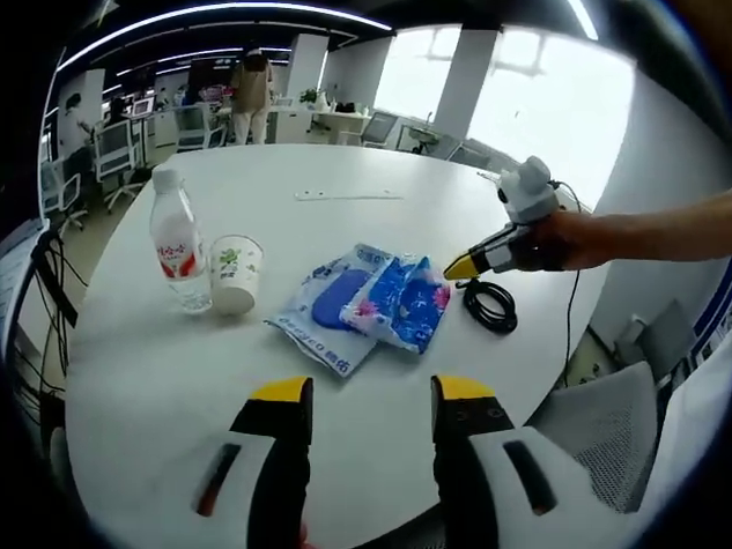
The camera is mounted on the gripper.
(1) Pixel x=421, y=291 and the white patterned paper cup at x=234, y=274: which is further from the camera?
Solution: Pixel x=421, y=291.
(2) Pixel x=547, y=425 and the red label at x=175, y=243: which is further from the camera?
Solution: Pixel x=547, y=425.
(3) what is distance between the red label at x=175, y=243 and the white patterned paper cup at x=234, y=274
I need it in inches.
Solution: roughly 3 inches
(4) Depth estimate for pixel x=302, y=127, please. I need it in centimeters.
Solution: 272 centimeters.
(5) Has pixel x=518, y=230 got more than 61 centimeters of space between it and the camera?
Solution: No
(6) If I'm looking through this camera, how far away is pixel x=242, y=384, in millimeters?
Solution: Depth: 200 millimeters.
